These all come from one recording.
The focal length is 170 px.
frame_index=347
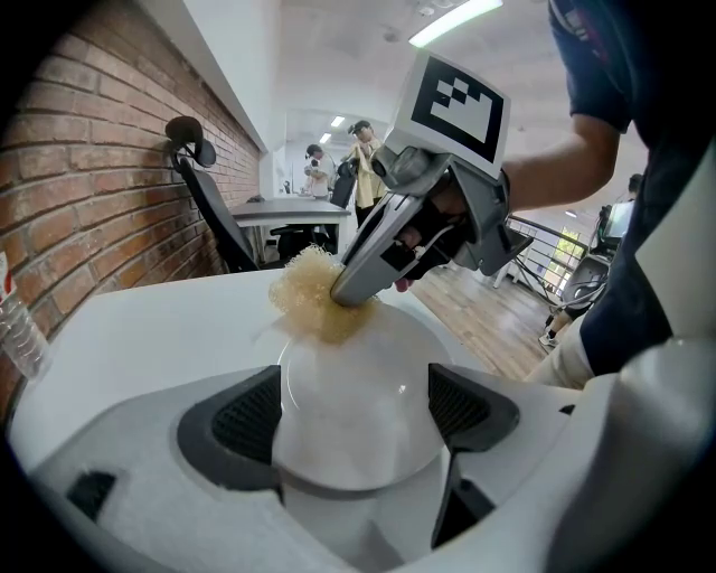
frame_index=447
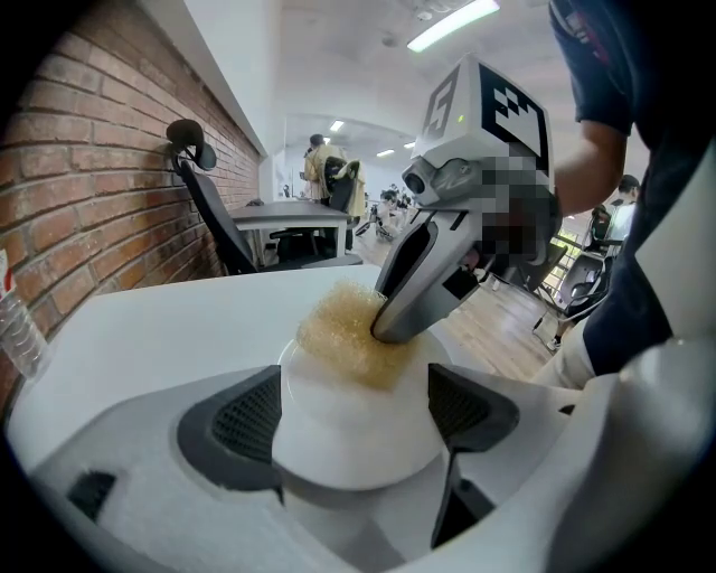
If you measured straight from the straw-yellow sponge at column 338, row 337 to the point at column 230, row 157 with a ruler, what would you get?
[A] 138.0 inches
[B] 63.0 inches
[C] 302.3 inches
B
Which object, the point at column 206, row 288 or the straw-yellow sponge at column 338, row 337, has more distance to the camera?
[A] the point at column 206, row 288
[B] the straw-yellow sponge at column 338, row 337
A
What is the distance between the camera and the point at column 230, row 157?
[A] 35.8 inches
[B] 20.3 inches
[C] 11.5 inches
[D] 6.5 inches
A
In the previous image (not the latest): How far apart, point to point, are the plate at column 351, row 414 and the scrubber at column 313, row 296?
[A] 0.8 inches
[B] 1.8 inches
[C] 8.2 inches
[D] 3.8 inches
D
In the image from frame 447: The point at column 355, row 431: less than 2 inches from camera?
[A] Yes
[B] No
B
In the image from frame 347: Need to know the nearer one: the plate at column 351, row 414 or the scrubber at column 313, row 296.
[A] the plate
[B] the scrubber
A
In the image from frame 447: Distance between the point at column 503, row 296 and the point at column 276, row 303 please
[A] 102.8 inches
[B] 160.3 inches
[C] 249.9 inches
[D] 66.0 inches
A
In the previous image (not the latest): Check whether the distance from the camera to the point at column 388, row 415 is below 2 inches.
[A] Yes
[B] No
B
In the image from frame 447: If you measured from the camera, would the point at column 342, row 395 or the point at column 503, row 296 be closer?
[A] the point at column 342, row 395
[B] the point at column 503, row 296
A
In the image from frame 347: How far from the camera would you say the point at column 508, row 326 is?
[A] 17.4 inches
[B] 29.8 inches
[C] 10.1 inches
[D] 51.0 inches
D
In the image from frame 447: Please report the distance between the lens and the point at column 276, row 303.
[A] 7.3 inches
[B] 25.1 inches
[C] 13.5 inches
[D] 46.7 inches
A
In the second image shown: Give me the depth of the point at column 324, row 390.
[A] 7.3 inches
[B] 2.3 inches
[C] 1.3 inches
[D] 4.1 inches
D
